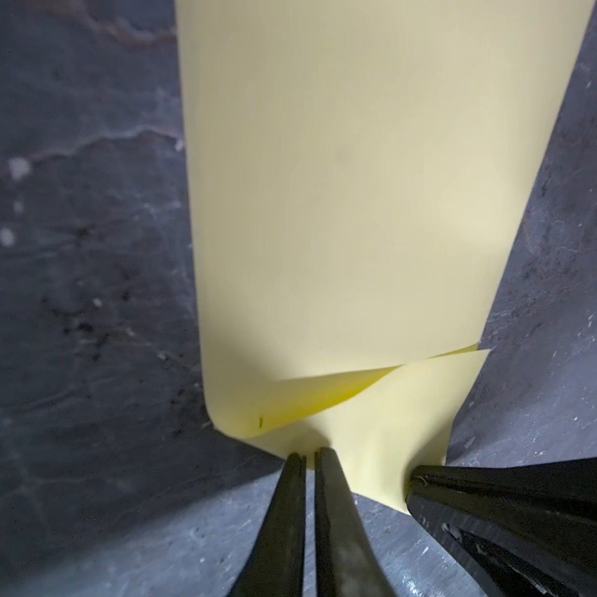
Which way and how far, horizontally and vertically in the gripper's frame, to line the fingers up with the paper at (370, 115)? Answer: It's 13 mm right and 86 mm up in the gripper's frame.
